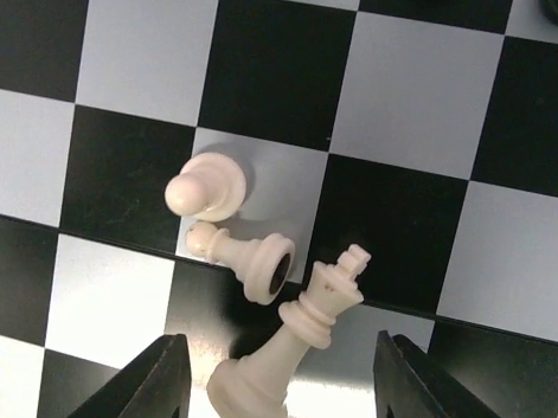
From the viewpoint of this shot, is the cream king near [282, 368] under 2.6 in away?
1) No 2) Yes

1

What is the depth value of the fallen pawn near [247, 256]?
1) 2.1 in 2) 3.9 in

2

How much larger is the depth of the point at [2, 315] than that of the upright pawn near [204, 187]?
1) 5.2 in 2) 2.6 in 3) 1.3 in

3

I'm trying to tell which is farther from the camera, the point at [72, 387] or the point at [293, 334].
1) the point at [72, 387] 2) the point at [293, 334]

1

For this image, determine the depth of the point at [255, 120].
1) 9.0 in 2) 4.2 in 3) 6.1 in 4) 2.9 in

2

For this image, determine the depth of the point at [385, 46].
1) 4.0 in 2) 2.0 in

1

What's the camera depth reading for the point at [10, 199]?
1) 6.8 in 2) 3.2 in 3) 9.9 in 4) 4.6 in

4

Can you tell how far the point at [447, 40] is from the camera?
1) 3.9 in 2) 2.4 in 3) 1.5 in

1

